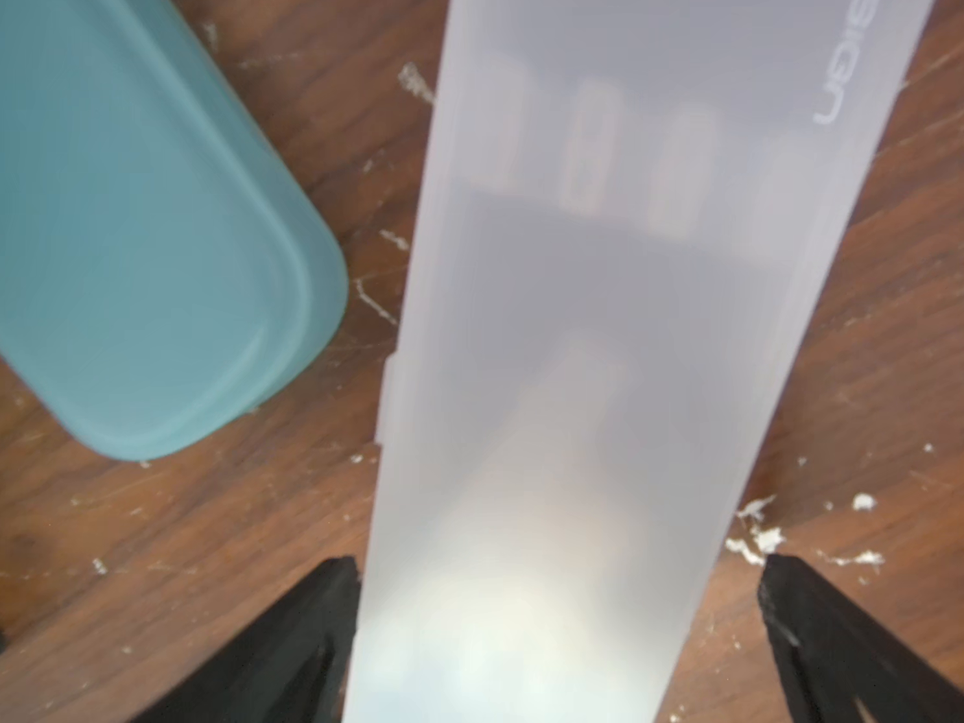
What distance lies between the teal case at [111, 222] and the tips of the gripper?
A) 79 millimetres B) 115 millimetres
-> B
